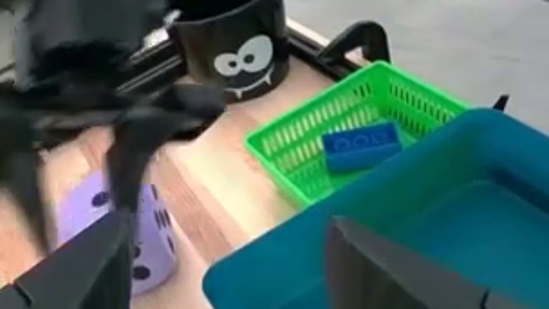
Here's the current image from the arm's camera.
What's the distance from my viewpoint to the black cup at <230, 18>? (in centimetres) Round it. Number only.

59

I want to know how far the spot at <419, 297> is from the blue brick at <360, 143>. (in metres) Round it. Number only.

0.44

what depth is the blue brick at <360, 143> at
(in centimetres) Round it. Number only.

51

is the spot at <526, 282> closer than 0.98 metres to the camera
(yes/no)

Yes

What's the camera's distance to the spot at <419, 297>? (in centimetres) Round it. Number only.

8

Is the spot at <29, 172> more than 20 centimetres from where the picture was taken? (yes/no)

Yes

